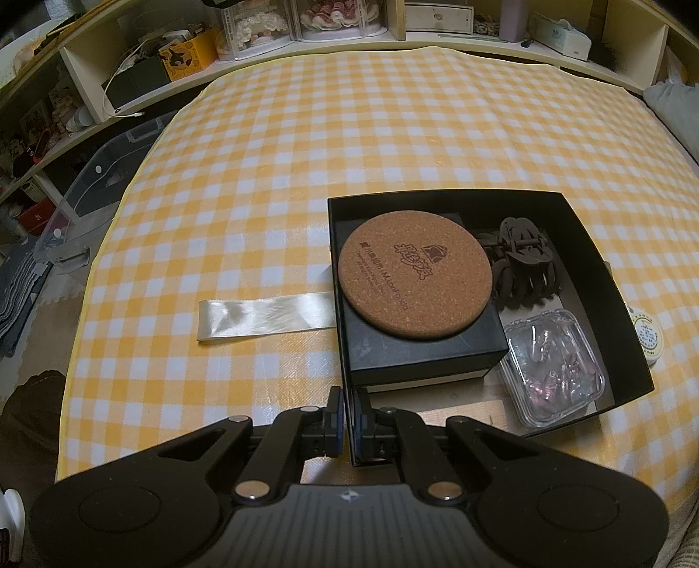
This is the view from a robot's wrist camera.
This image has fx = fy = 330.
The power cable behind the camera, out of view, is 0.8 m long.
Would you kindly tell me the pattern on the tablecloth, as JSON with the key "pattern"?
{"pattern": "yellow and white gingham check"}
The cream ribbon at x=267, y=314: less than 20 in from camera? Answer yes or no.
Yes
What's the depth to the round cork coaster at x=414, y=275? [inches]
Roughly 7.5 in
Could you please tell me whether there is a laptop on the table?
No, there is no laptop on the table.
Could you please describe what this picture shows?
A dark two-jawed gripper is at the edge of an open container holding several small items, on a cloth-covered table with shelves behind it.
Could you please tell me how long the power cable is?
0.8 m long
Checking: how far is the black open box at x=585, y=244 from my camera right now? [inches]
Roughly 7.7 in
